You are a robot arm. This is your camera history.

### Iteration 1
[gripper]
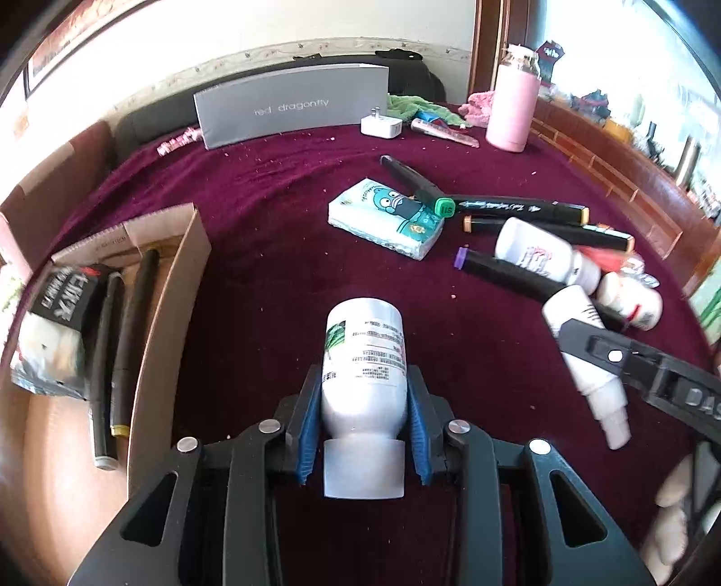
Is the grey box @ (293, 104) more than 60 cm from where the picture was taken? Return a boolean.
False
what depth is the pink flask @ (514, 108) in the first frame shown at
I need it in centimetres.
28.2

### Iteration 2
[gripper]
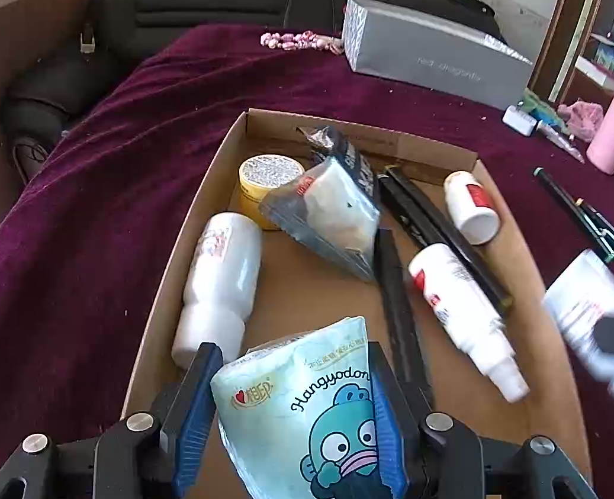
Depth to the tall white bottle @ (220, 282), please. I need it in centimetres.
15.6

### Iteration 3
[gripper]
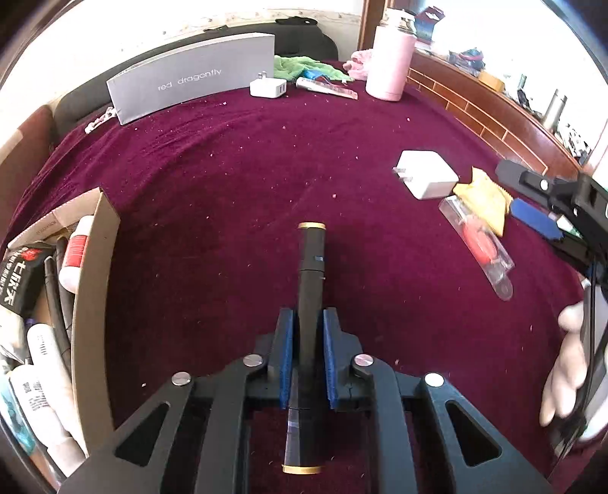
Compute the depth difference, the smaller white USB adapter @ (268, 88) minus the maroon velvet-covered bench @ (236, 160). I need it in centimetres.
7.5
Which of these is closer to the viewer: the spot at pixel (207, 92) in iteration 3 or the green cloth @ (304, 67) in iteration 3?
spot at pixel (207, 92) in iteration 3
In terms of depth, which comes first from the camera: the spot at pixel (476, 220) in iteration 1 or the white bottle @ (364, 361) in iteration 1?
white bottle @ (364, 361) in iteration 1
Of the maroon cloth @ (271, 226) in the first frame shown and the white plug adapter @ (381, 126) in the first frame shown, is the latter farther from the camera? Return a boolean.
True
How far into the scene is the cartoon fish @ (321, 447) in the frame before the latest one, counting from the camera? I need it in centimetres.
9.0
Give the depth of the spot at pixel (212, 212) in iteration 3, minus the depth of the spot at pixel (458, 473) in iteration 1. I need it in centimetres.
10.6
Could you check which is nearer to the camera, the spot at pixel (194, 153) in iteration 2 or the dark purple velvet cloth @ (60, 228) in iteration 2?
dark purple velvet cloth @ (60, 228) in iteration 2
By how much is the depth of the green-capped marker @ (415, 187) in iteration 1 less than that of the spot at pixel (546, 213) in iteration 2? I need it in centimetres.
12.5
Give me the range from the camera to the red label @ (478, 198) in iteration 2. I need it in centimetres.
24.0
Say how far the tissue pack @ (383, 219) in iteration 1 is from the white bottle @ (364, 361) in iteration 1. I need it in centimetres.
11.1
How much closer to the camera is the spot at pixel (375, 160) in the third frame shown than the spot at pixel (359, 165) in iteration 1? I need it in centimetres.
5.2
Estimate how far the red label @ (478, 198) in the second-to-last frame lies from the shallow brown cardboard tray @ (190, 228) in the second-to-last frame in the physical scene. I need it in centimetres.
19.5
